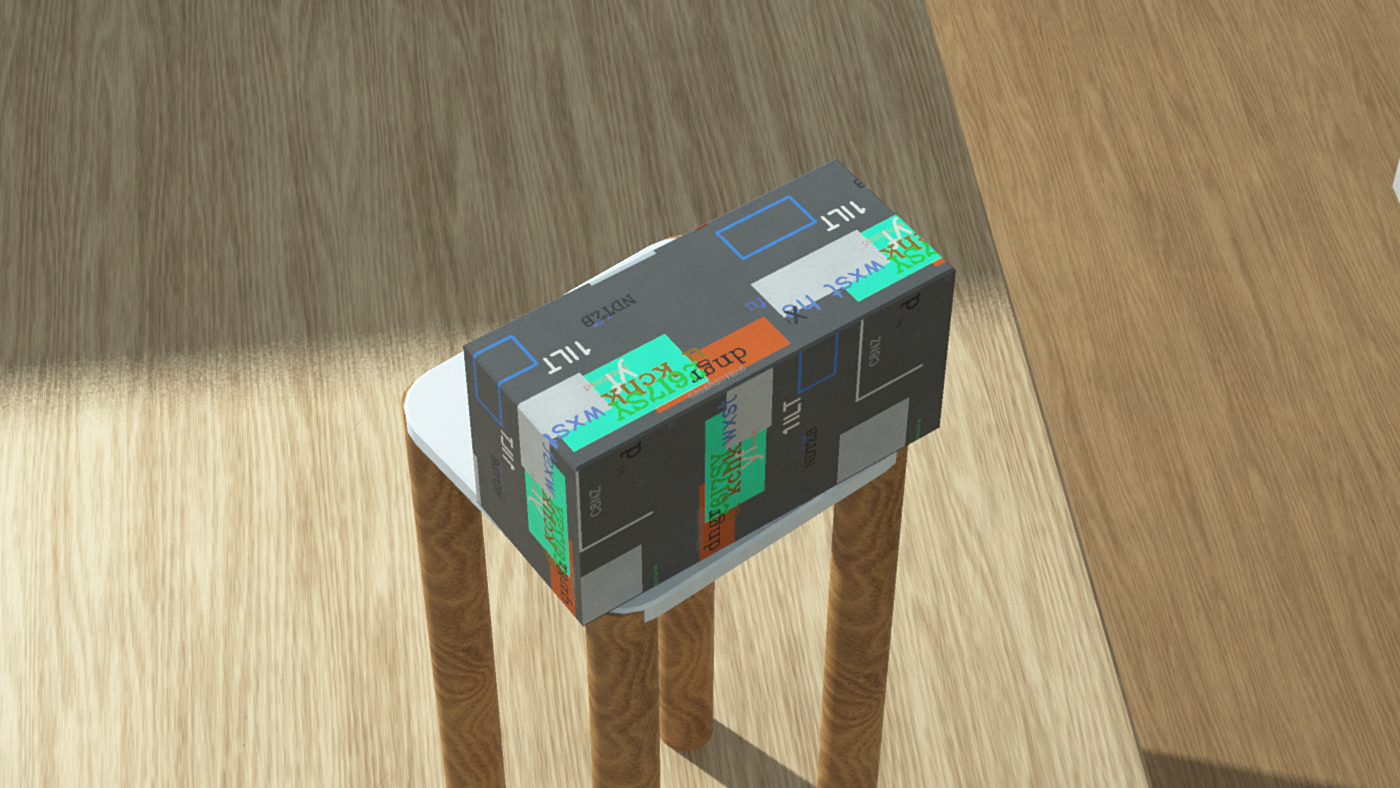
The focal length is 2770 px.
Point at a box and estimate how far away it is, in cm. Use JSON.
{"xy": [708, 387], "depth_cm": 73.2}
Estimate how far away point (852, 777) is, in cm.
93.2
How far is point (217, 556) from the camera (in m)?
1.104
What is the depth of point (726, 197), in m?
1.241
